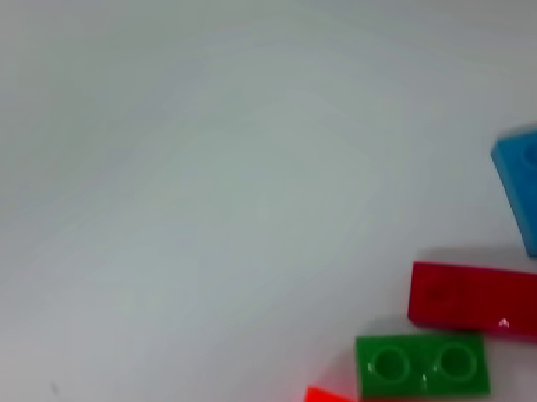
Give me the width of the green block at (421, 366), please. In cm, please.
1.6 centimeters

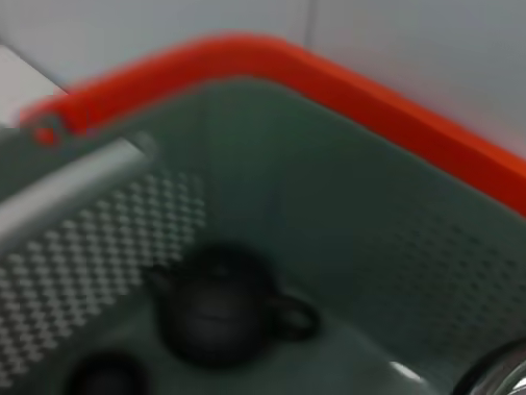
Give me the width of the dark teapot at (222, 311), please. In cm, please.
7.7 centimeters

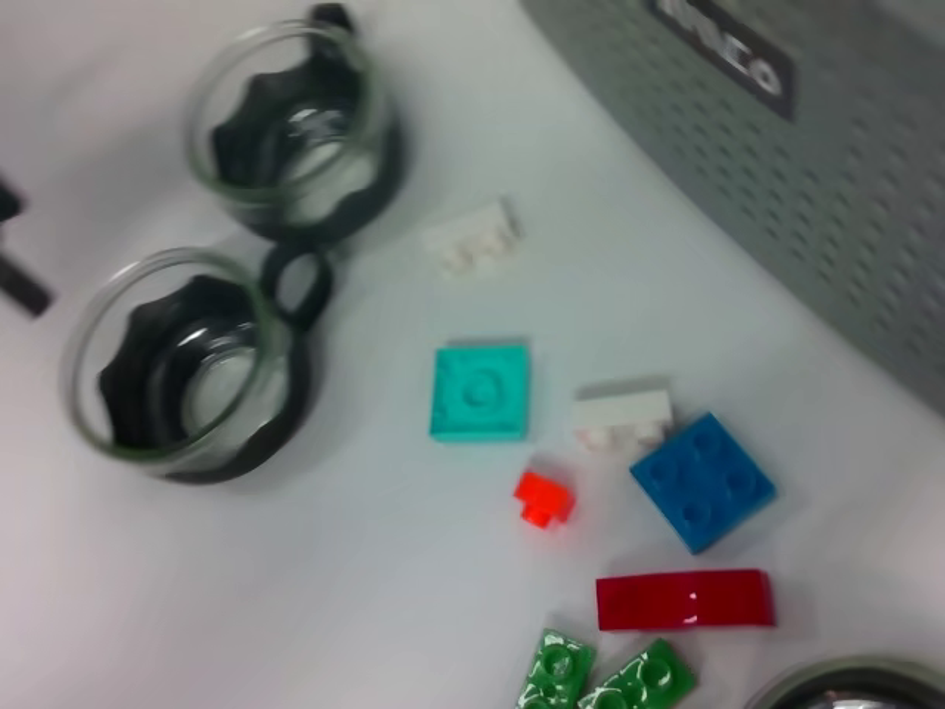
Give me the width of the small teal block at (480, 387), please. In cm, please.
3.3 centimeters

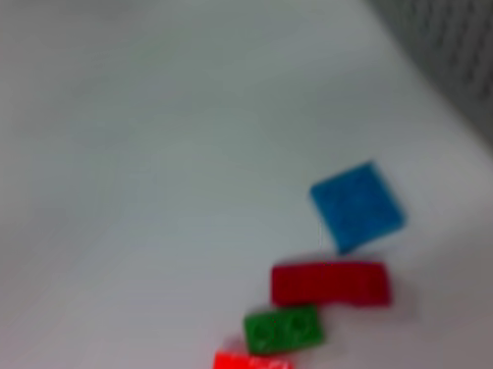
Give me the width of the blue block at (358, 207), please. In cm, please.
3.1 centimeters

